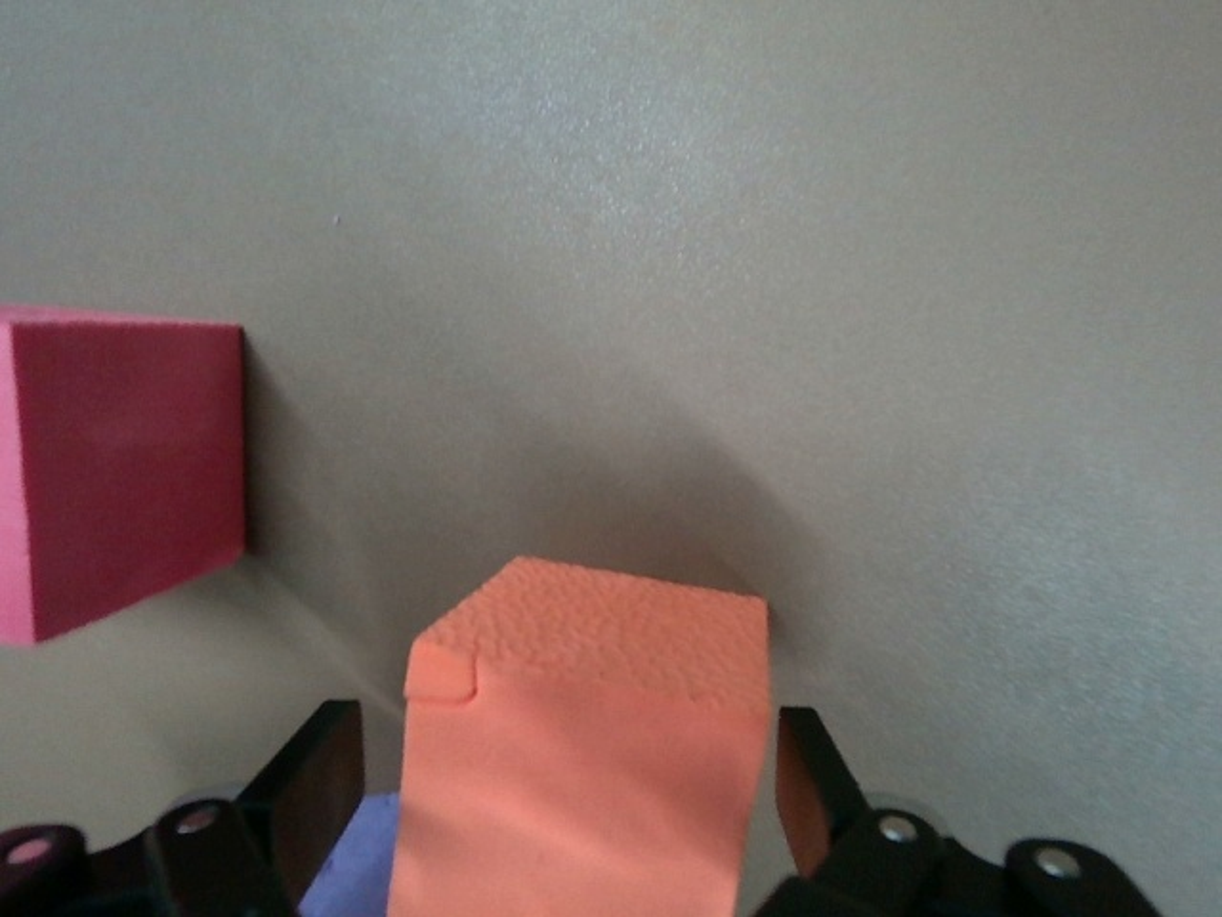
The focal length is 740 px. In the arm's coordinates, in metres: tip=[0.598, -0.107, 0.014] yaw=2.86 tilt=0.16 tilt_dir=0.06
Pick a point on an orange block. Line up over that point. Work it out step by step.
Orange block: at (583, 765)
Where the gripper would land: (570, 746)
Gap right in the image ≈ 0.013 m
Gap up in the image ≈ 0.020 m, ignoring height (the point only appears below the landing spot because of the viewpoint)
Image right, in the arm's axes = (cos(yaw), sin(yaw)) = (cos(2.86), sin(2.86)) = (-0.961, 0.278)
Image up, in the arm's axes = (-sin(yaw), cos(yaw)) = (-0.278, -0.961)
Move = gap right × image right + gap up × image up = 0.013 × (-0.961, 0.278) + 0.020 × (-0.278, -0.961) = (-0.018, -0.016) m
Goal = tip + move = (0.598, -0.107) + (-0.018, -0.016) = (0.580, -0.123) m
Distance to move = √((-0.018)² + (-0.016)²) = 0.024 m
Lined up to begin with (within 0.02 m)? 0.024 ≥ 0.02, so no
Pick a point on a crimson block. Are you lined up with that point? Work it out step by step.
Crimson block: at (117, 469)
Where the gripper would land: (570, 746)
Gap right in the image ≈ -0.087 m
Gap up in the image ≈ 0.066 m
Image right, in the arm's axes = (cos(yaw), sin(yaw)) = (cos(2.86), sin(2.86)) = (-0.961, 0.278)
Image up, in the arm's axes = (-sin(yaw), cos(yaw)) = (-0.278, -0.961)
Move = gap right × image right + gap up × image up = -0.087 × (-0.961, 0.278) + 0.066 × (-0.278, -0.961) = (0.065, -0.088) m
Goal = tip + move = (0.598, -0.107) + (0.065, -0.088) = (0.663, -0.195) m
Distance to move = √(0.065² + (-0.088)²) = 0.109 m
Lined up (within 0.02 m)? 0.109 ≥ 0.02, so no
